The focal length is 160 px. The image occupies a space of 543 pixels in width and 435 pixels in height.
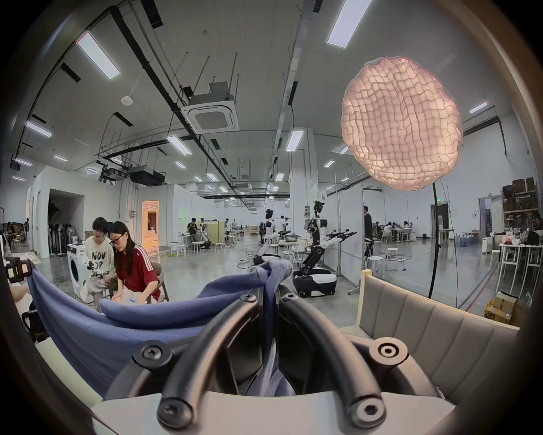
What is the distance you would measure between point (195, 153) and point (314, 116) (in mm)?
5076

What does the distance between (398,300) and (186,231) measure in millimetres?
7590

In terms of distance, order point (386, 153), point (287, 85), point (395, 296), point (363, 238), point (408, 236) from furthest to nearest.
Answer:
1. point (408, 236)
2. point (287, 85)
3. point (363, 238)
4. point (386, 153)
5. point (395, 296)

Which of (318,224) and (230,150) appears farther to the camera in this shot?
(230,150)

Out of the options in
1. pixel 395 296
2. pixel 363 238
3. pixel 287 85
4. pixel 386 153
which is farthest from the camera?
pixel 287 85

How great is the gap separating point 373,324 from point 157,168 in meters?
8.157

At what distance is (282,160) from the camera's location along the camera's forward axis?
22.513ft

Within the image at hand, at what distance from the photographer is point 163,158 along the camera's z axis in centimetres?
584.5

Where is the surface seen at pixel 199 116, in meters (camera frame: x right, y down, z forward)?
(-1.407, -1.987, 2.538)

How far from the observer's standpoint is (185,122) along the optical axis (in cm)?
309.5

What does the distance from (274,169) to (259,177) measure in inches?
37.45

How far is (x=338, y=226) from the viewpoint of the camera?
319.8 centimetres

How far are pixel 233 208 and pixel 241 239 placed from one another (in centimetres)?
152.5

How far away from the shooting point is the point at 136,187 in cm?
576.2

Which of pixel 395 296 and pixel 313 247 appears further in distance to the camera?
pixel 313 247

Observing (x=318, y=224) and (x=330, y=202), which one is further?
(x=330, y=202)

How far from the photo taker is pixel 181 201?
6.621 meters

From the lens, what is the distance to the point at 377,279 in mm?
736

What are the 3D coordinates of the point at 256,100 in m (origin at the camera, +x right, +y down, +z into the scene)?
(-0.472, -3.726, 4.231)

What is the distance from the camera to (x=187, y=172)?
703.1 cm

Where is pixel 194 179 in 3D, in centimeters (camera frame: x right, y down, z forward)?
(-393.6, -192.6, 741.6)

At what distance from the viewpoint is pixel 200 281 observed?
3.192 metres

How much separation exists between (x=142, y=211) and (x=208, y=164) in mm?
3845
